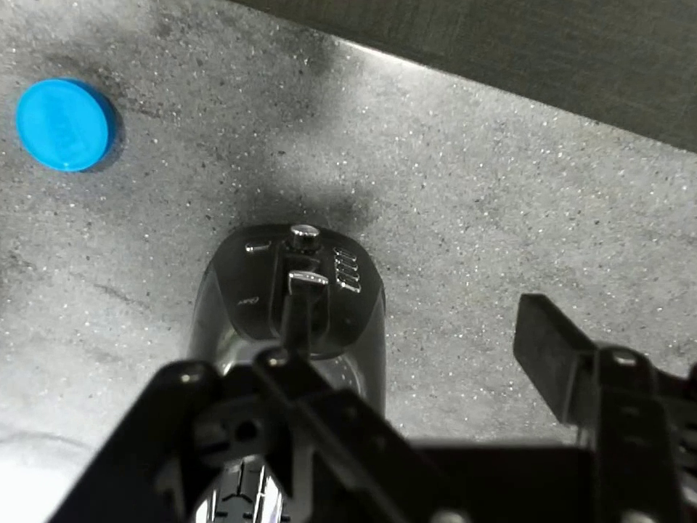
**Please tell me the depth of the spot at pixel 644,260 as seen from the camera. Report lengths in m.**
0.533 m

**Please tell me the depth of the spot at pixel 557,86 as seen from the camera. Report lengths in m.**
1.435 m

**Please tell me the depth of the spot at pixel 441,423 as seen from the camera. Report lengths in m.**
0.593 m

